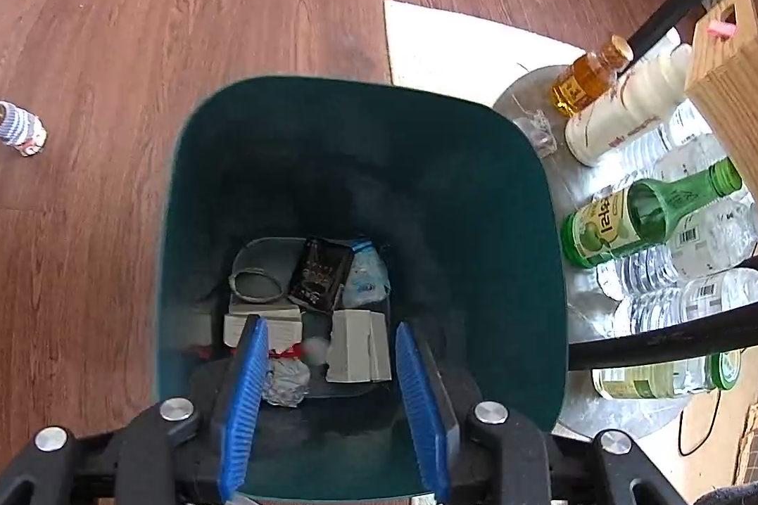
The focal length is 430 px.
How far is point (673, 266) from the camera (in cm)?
30.5
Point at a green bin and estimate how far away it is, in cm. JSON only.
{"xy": [539, 288], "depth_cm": 24.8}
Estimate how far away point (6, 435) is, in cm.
36.6
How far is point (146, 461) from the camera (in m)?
0.06
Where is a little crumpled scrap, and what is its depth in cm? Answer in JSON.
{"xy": [286, 381], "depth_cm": 42.1}
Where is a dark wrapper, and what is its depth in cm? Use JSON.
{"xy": [321, 272], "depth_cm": 45.7}
